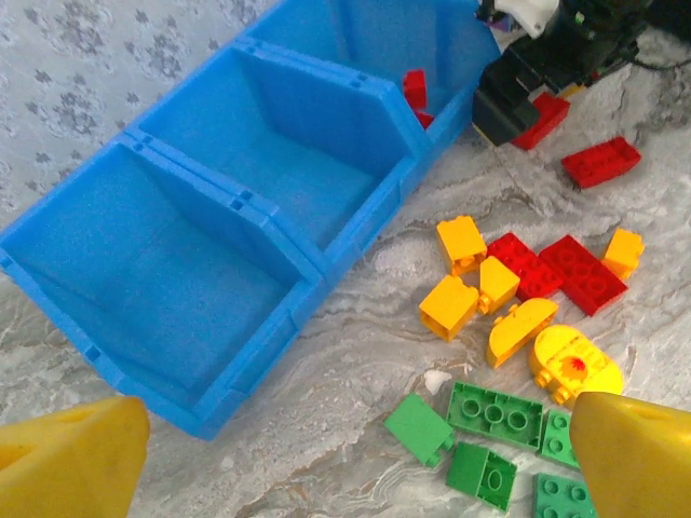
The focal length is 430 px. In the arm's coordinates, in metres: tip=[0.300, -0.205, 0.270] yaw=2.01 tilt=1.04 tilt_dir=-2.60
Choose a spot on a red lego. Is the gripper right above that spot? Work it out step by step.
Red lego: at (591, 285)
Going straight down, the gripper lands at: (420, 501)
Error right in the picture: about 0.149 m
Error up in the picture: about 0.149 m
Picture right, in the arm's axes = (cos(yaw), sin(yaw)) = (cos(2.01), sin(2.01)) = (-0.425, 0.905)
Picture up, in the arm's axes = (-sin(yaw), cos(yaw)) = (-0.905, -0.425)
Move = error right * picture right + error up * picture up = 0.149 * (-0.425, 0.905) + 0.149 * (-0.905, -0.425) = (-0.198, 0.072) m
Goal = tip + move = (0.300, -0.205) + (-0.198, 0.072) = (0.102, -0.133) m
Length of the move = sqrt((-0.198)^2 + 0.072^2) = 0.211 m
Lined up (within 0.02 m)? 0.211 >= 0.02, so no
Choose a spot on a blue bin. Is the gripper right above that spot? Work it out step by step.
Blue bin: at (186, 254)
Going straight down, the gripper lands at: (420, 501)
Error right in the picture: about -0.225 m
Error up in the picture: about 0.228 m
Picture right, in the arm's axes = (cos(yaw), sin(yaw)) = (cos(2.01), sin(2.01)) = (-0.425, 0.905)
Picture up, in the arm's axes = (-sin(yaw), cos(yaw)) = (-0.905, -0.425)
Move = error right * picture right + error up * picture up = -0.225 * (-0.425, 0.905) + 0.228 * (-0.905, -0.425) = (-0.111, -0.301) m
Goal = tip + move = (0.300, -0.205) + (-0.111, -0.301) = (0.189, -0.506) m
Length of the move = sqrt((-0.111)^2 + (-0.301)^2) = 0.321 m
Lined up (within 0.02 m)? 0.321 >= 0.02, so no
